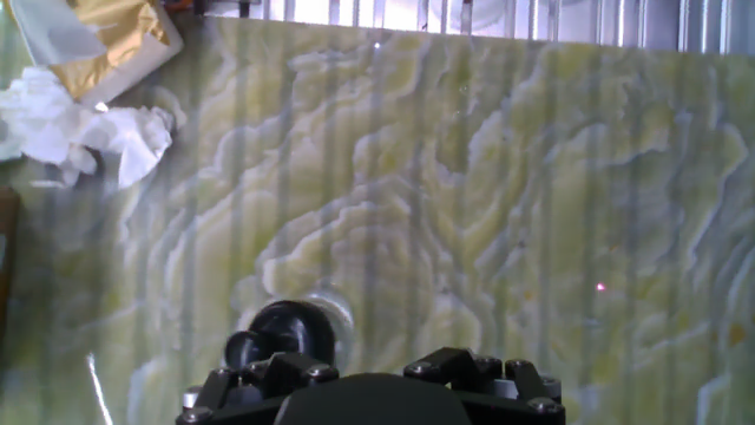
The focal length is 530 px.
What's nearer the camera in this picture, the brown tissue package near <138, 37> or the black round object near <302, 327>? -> black round object
